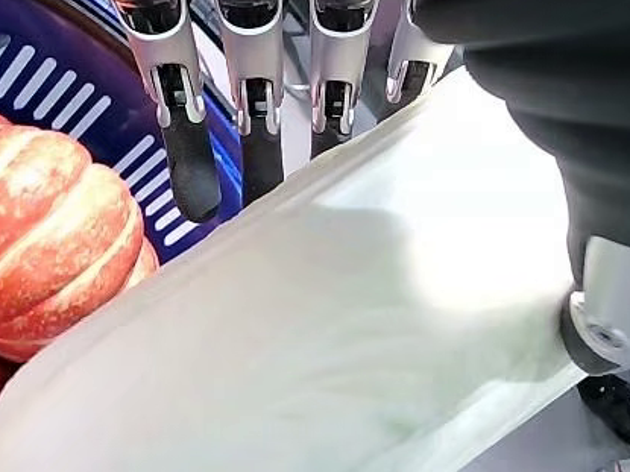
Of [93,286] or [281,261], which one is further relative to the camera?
[93,286]

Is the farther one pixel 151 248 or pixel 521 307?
pixel 151 248

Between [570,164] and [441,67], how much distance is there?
0.205 ft

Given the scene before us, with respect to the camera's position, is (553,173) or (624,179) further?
(553,173)

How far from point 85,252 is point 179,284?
0.213 m

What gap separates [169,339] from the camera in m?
0.116

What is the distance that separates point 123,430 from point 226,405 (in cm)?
2.4

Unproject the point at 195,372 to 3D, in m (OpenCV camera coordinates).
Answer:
(-0.029, 0.033, 0.112)

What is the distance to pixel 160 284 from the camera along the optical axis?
0.417 ft

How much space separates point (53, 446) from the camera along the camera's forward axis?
4.32 inches

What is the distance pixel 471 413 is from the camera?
11.0cm

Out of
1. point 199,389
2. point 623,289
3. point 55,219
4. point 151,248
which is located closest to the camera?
point 623,289

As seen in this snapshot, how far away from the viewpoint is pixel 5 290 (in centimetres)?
28.5

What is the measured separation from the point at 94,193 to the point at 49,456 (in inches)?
9.26

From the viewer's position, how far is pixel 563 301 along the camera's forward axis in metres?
0.113

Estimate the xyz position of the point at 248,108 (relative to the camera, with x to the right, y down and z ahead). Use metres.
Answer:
(-0.021, -0.039, 0.144)

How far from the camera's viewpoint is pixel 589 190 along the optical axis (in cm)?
7.1

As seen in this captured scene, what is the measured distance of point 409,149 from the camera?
4.91 inches

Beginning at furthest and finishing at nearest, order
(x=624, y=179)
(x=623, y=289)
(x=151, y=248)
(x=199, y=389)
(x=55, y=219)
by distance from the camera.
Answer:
1. (x=151, y=248)
2. (x=55, y=219)
3. (x=199, y=389)
4. (x=623, y=289)
5. (x=624, y=179)

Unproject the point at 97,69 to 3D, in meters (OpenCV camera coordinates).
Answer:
(-0.165, -0.127, 0.354)

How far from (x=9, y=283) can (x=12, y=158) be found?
76mm

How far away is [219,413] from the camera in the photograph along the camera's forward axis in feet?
0.358

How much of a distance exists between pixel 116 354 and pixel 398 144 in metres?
0.089
